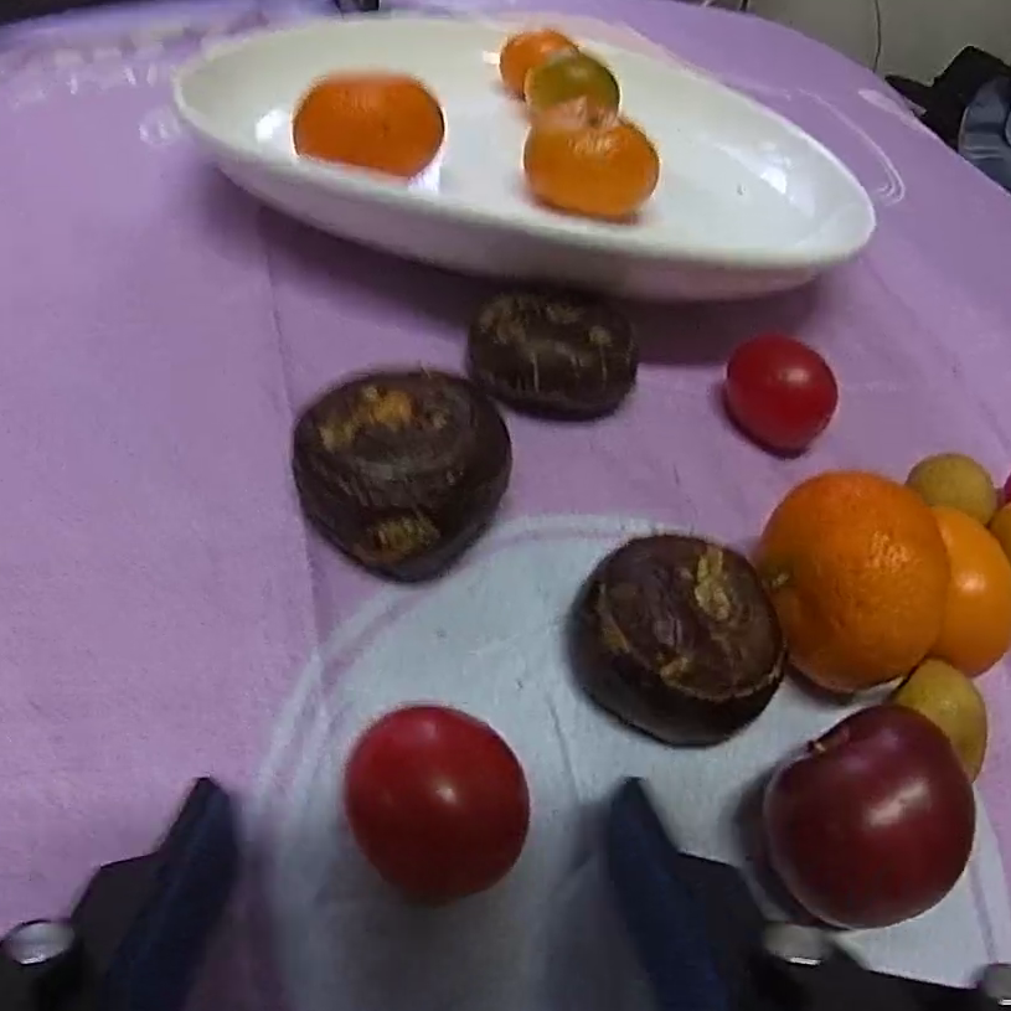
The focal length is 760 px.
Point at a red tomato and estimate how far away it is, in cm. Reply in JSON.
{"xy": [437, 804], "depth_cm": 10.6}
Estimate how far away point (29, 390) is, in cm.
17.2
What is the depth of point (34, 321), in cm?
18.6
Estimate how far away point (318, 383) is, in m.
0.18
